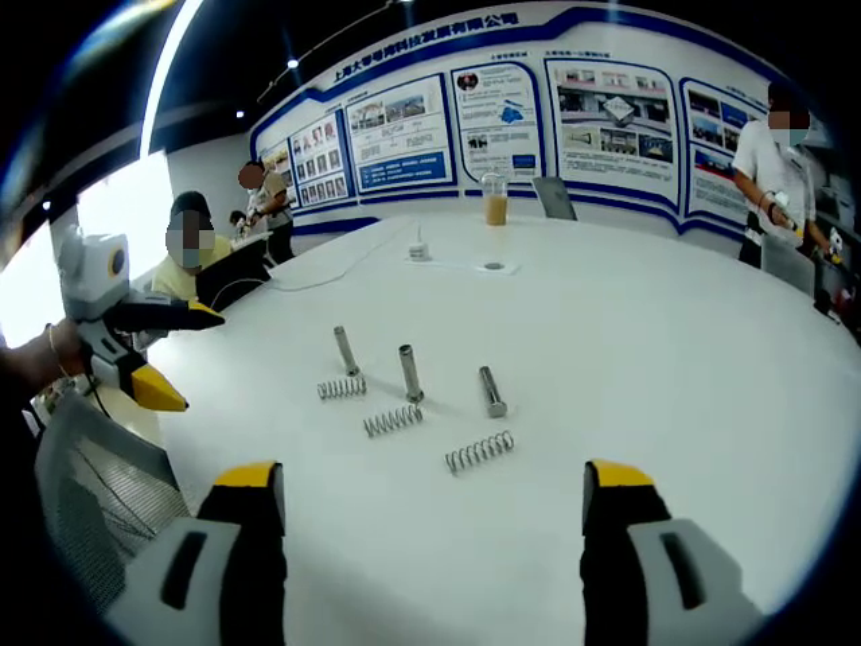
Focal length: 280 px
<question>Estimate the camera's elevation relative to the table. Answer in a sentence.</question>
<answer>The camera is 0.193 m above the table.</answer>
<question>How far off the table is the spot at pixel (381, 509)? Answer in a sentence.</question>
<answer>The spot at pixel (381, 509) is 0.000 m above the table.</answer>
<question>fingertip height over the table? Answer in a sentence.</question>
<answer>The tool tip's height over the table is 0.074 m.</answer>
